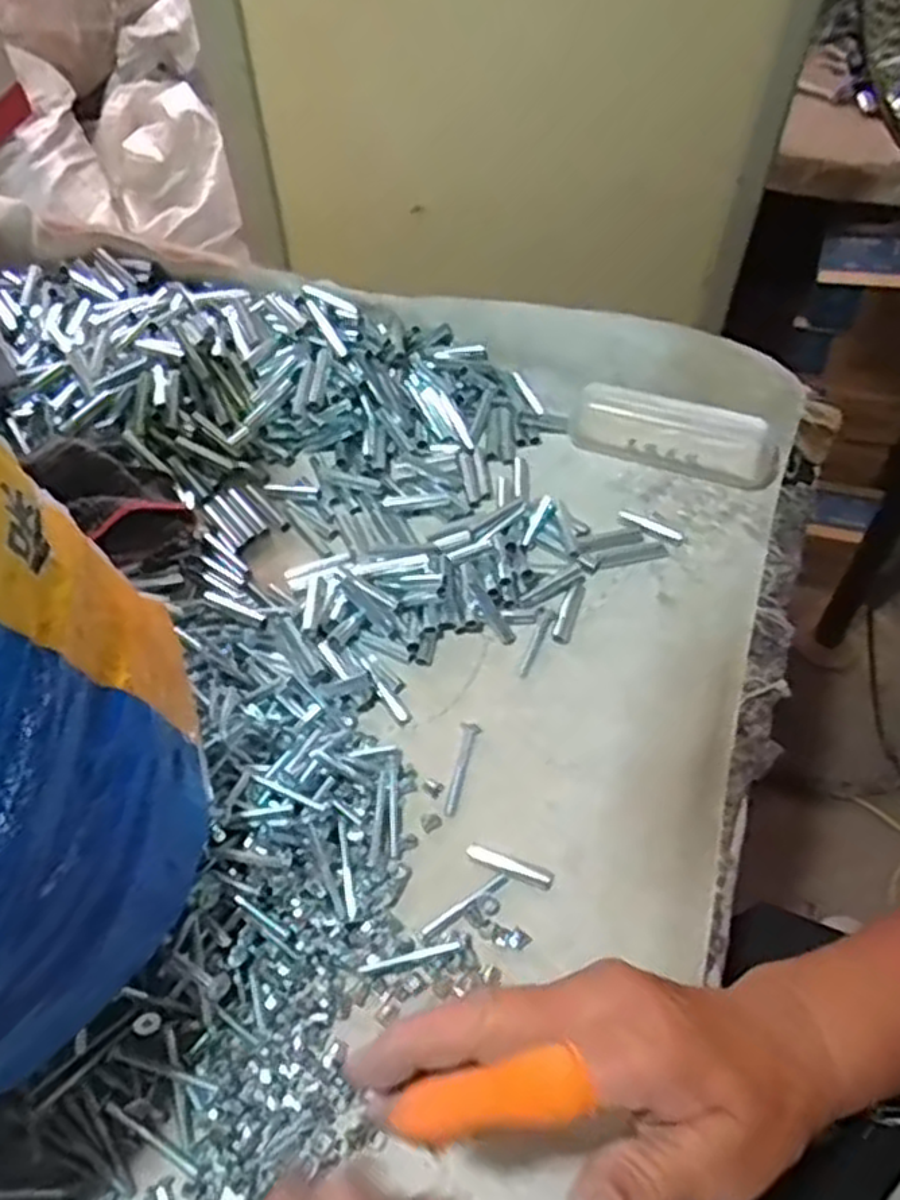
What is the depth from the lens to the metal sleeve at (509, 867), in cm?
46.1
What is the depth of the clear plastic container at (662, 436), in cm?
60.2
